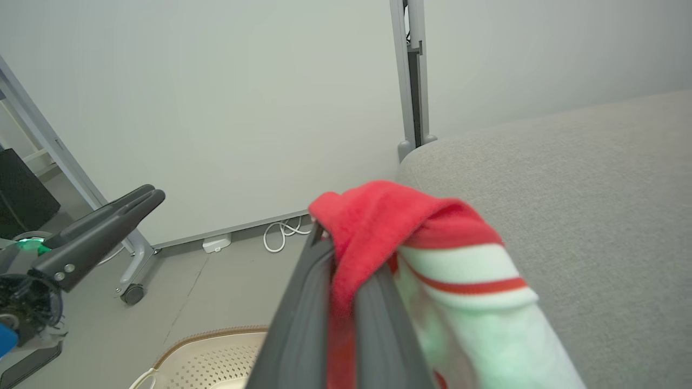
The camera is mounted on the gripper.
**Question:** Is the gap between the camera and the wheeled grey stand leg at (137, 261) smaller than 0.5 metres? Answer in JSON.
**Answer:** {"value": false}

**Question:** How far back from the lens is the point at (308, 18)? [m] Answer in JSON.
**Answer:** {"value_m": 0.598}

**Question:** The point at (326, 149) and the point at (131, 257): how much farther off is the second one? [m] Answer in JSON.
**Answer:** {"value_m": 0.246}

